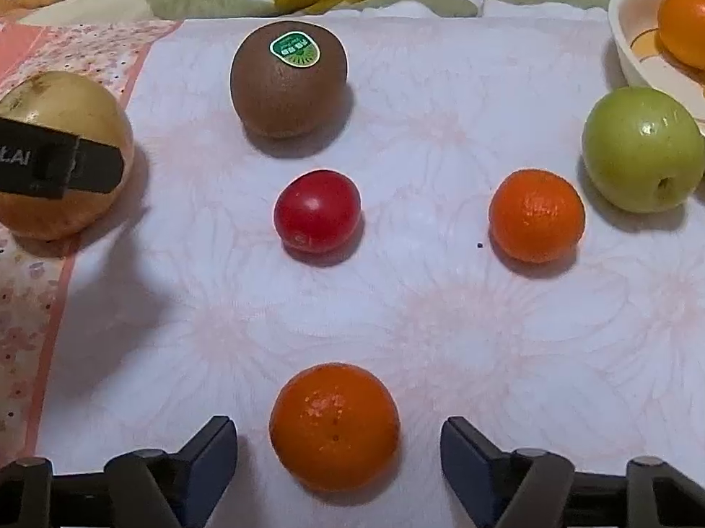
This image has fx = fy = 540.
<question>The small red fruit at (317, 209): how wide in centimeters? Reply in plain English.</question>
<answer>A gripper closing on the small red fruit at (317, 209) needs an opening of about 3.1 centimetres.</answer>
